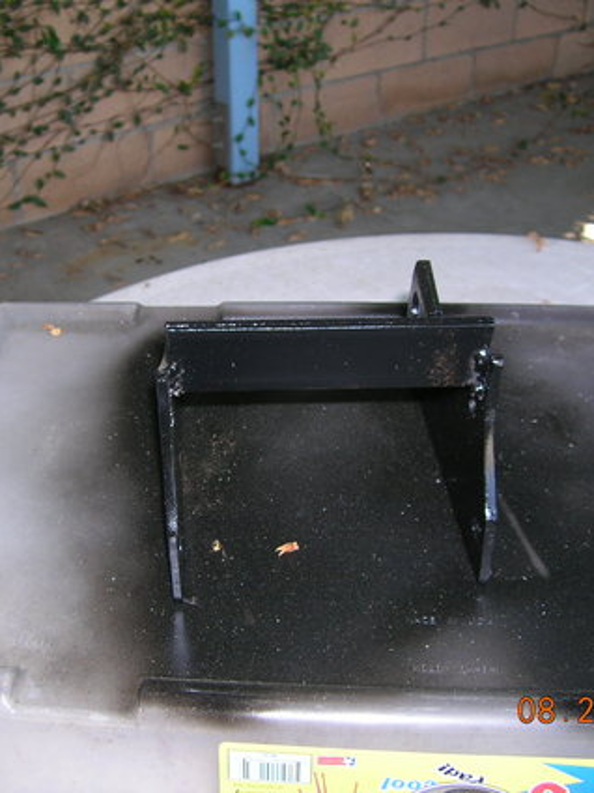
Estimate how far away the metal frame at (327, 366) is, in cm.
51.3
